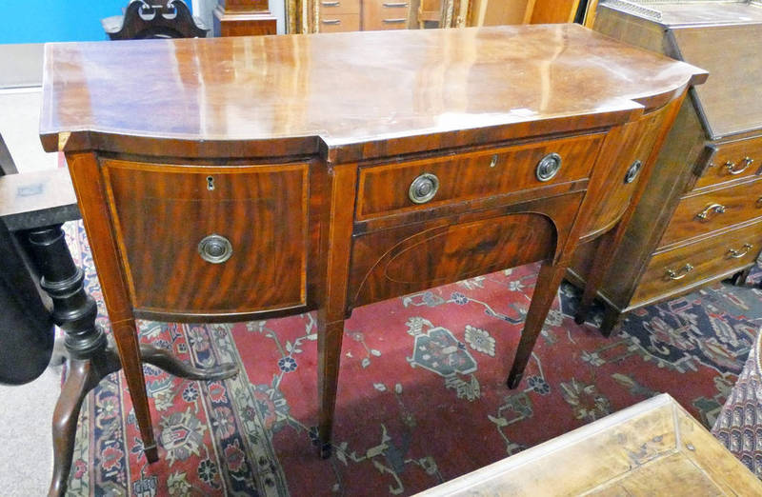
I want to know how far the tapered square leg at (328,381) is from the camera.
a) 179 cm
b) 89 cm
a
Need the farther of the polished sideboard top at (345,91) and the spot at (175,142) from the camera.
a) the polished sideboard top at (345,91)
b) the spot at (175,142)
a
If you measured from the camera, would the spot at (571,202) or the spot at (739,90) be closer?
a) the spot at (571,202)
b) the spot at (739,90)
a
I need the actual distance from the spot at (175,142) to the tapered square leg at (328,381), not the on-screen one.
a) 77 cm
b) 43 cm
a
